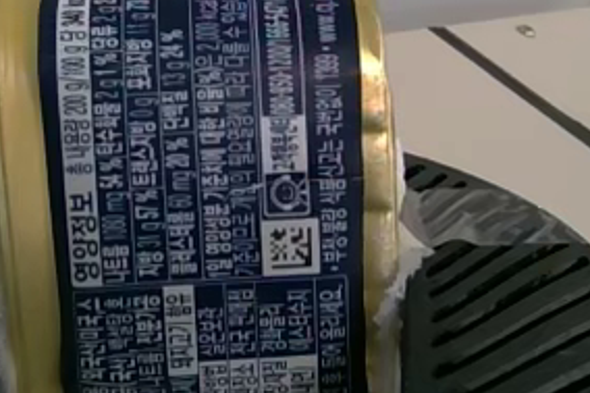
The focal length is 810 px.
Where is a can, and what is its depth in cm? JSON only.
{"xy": [185, 142], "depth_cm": 9.4}
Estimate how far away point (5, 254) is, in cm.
9.3
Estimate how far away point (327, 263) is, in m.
0.097
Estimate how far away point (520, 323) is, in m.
0.091
